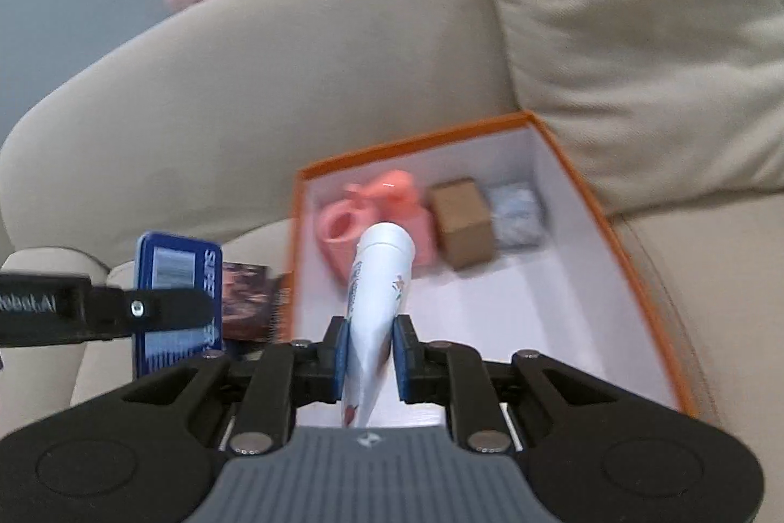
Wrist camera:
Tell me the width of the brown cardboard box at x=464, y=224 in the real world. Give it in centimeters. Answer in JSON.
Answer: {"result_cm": 5.0}
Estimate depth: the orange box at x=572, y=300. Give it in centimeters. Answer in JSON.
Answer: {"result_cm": 33.7}
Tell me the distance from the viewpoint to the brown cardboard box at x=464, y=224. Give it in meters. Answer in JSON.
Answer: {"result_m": 0.355}
